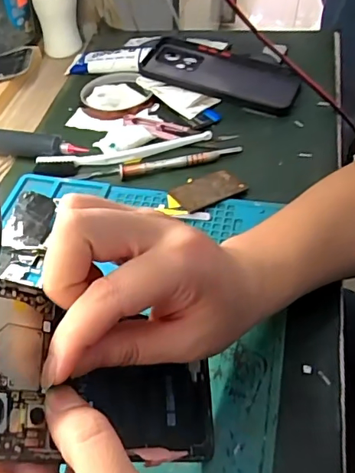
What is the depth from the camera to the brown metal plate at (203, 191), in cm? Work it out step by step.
Edges: (169, 205), (237, 178)
Real size parallel to the image plane ≈ 6.4 cm
Apparent size = sqrt((237 - 169)^2 + (205 - 178)^2) = 73 px
Focal length ≈ 490 px
Depth = focal length * real size / apparent size = 490 * 6.4 / 73 = 43.0 cm
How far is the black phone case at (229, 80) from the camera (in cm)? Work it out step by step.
Edges: (148, 53), (298, 95)
Real size parallel to the image plane ≈ 16.8 cm
Apparent size = sqrt((298 - 148)^2 + (95 - 53)^2) = 156 px
Depth = focal length * real size / apparent size = 490 * 16.8 / 156 = 52.8 cm
